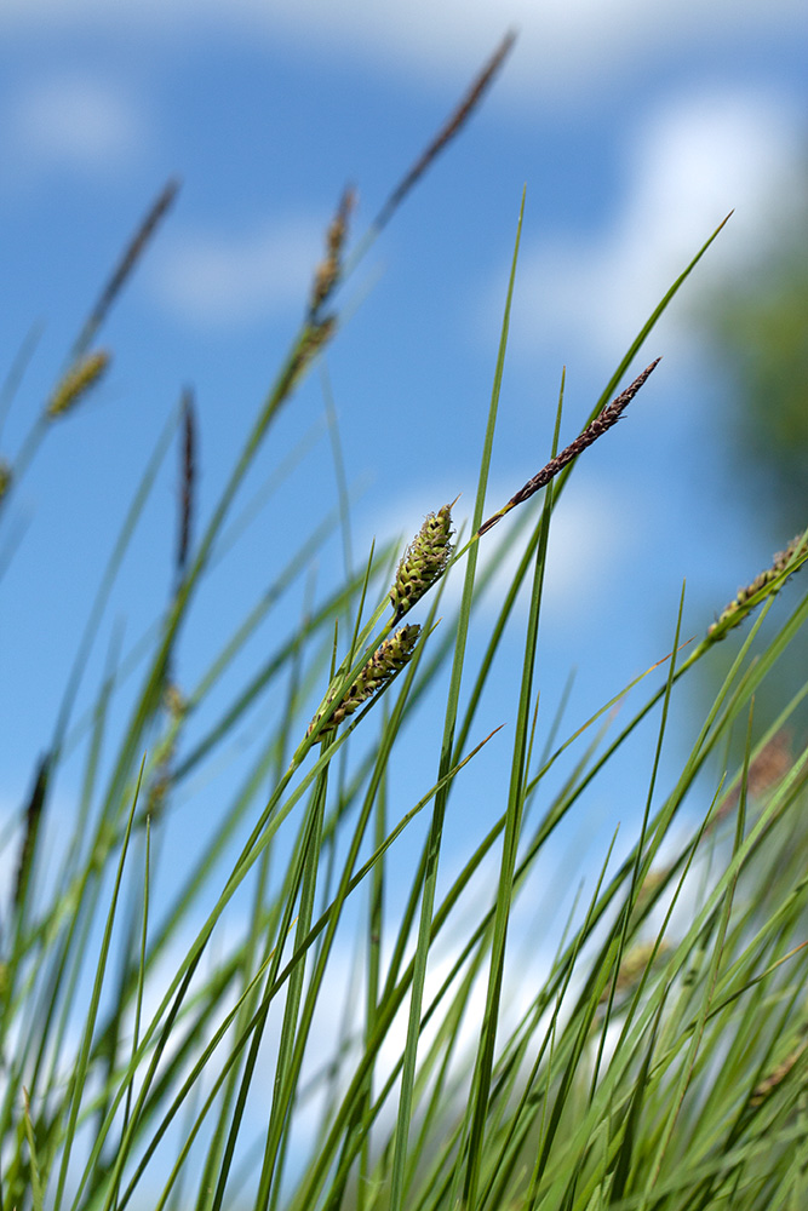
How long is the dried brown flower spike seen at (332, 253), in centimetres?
2.3 cm.
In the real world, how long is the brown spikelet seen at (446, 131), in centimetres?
4.1 cm.
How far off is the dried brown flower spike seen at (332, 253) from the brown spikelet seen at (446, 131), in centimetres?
2.9 cm.
